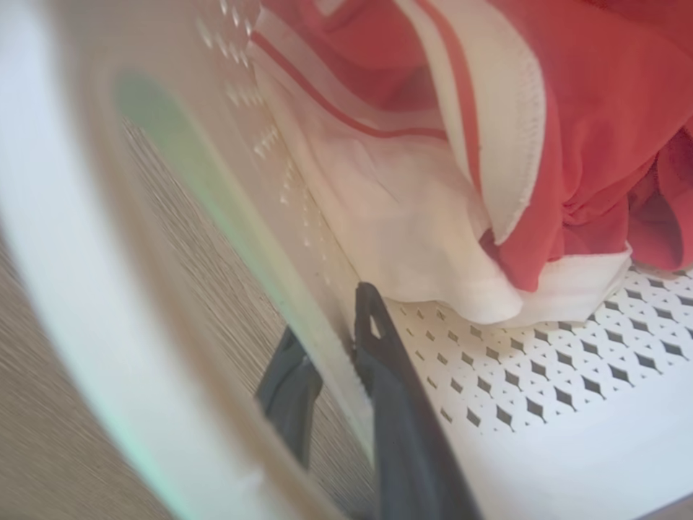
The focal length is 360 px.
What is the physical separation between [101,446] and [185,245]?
202 millimetres

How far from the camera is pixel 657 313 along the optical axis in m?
0.15

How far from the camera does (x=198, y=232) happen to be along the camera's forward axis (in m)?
0.22

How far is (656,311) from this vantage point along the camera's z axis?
0.499 feet

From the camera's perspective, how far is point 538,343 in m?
0.16

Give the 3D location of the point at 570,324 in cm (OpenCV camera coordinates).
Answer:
(10.2, 2.9, 15.9)

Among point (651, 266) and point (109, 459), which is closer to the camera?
point (651, 266)

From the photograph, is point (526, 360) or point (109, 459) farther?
point (109, 459)

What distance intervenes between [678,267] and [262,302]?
228mm

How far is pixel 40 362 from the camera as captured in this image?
24.4 centimetres

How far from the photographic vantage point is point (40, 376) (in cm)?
24.9

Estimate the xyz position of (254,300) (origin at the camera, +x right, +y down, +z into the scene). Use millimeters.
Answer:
(-63, 27, 243)

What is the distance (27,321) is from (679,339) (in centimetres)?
35.9

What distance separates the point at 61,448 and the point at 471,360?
0.33 meters

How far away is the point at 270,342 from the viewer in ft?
0.85

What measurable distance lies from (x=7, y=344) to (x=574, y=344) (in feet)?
1.11

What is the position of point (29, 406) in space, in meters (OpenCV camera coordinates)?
(-0.237, 0.110, 0.261)

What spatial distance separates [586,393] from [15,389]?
35.8cm

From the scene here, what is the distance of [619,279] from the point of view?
0.15 meters

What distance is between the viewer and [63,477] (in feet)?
0.98
